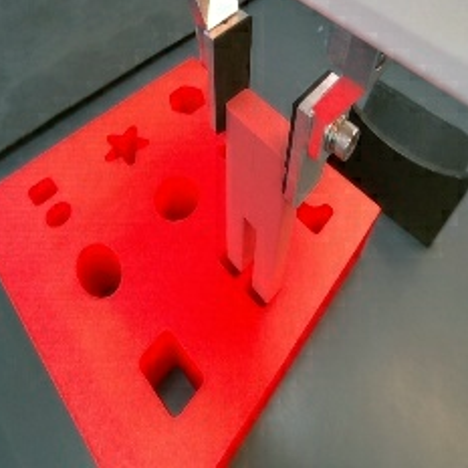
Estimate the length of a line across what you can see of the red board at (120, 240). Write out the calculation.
Physical size ≈ 23.4 cm
Opposite edges: (26, 165), (283, 371)
Apparent size = √((283 - 26)² + (371 - 165)²) = 329 px
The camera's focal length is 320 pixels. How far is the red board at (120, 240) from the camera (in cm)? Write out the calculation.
Distance = focal length × physical size / apparent size = 320 × 23.4 / 329 = 22.8 cm
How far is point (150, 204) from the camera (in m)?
0.24
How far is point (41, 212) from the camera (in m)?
0.23
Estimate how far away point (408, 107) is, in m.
0.35
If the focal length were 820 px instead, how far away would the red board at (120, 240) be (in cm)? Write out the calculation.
Distance = focal length × physical size / apparent size = 820 × 23.4 / 329 = 58.3 cm
